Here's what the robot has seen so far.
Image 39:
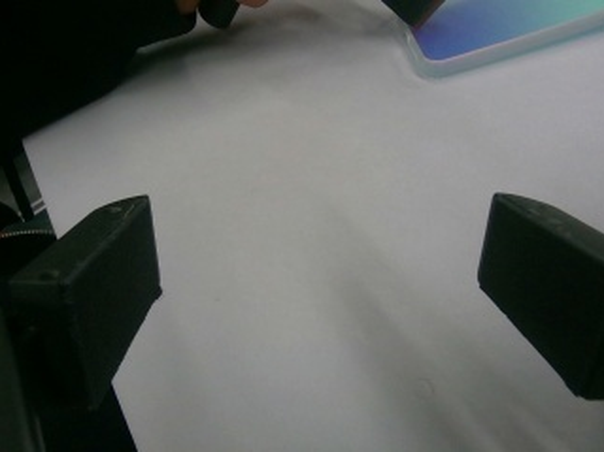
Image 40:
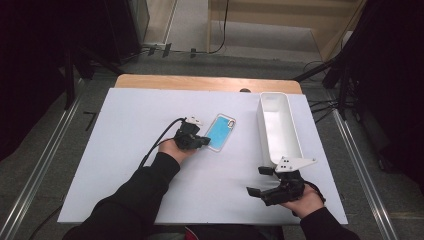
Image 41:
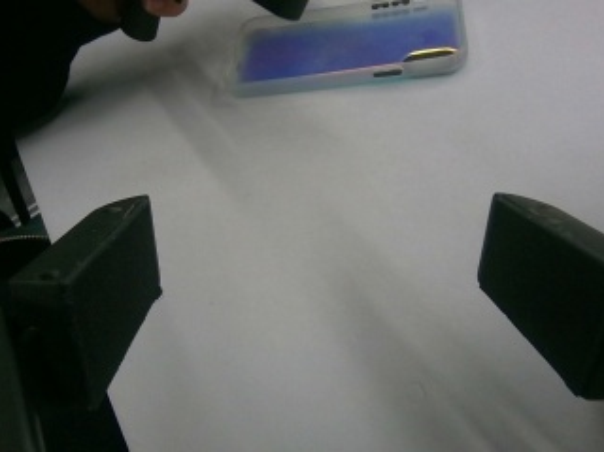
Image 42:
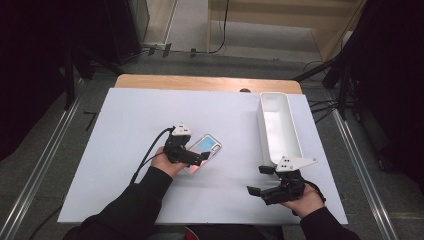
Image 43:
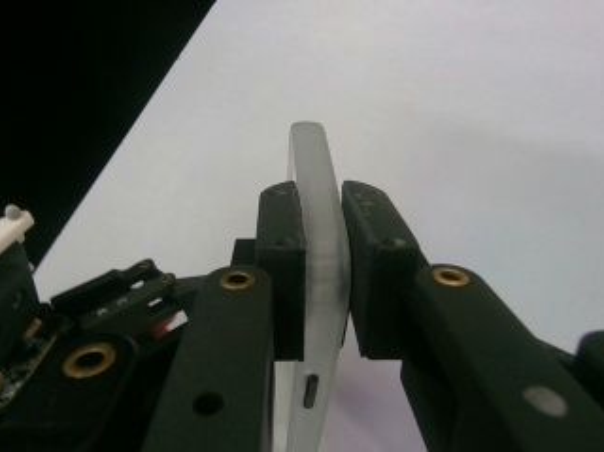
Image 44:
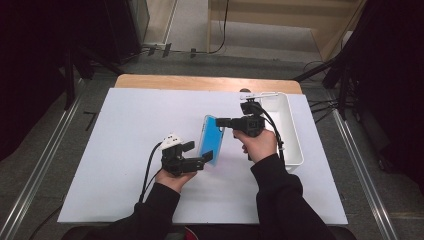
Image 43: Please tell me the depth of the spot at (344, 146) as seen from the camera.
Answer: Approximately 30.2 centimeters
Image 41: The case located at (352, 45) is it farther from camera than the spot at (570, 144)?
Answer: Yes
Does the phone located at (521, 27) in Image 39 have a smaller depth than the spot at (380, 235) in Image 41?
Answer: No
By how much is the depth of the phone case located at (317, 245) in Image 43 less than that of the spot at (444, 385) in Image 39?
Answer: 5.4 centimeters
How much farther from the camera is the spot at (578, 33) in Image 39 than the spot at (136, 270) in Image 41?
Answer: 13.6 centimeters
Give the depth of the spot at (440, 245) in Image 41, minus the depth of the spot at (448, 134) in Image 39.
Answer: -3.1 centimeters
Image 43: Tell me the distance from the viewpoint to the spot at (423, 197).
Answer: Approximately 25.2 centimeters
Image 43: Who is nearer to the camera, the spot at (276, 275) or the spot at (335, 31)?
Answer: The spot at (276, 275)
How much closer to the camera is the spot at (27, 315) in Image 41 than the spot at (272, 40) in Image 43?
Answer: 33.6 centimeters
